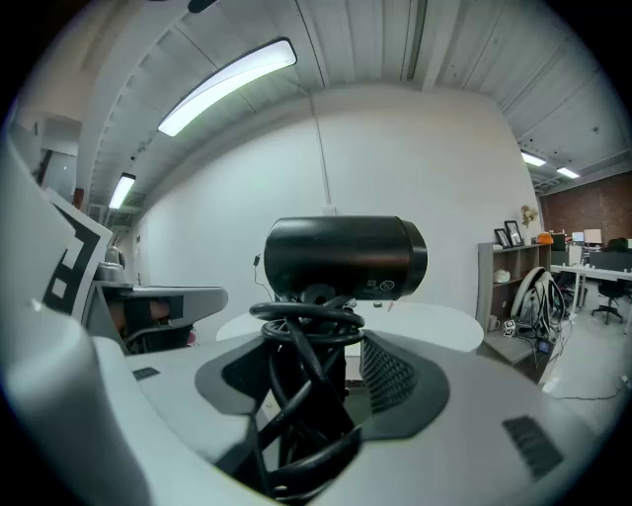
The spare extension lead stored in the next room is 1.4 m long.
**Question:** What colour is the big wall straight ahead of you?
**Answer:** The big wall straight ahead is white.

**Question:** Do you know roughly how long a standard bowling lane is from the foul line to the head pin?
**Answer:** About 18 metres (60 feet).

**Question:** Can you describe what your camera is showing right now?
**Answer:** A dark cylindrical object with a coiled cord sits between the gripper's jaws in a bright office-like room with a white wall, shelves, desks and ceiling lights.

**Question:** Depth of the hair dryer barrel @ (x=346, y=258) from the viewer? No need to be exact.
**Answer:** 10 centimeters

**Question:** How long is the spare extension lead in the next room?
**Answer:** The spare extension lead is 1.4 m long.

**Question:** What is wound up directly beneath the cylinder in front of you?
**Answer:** A thick, coiled cord is bundled directly under the cylinder.

**Question:** Which one is closer up, the spot at (x=268, y=210) or the spot at (x=403, y=174)?
**Answer:** The spot at (x=403, y=174)

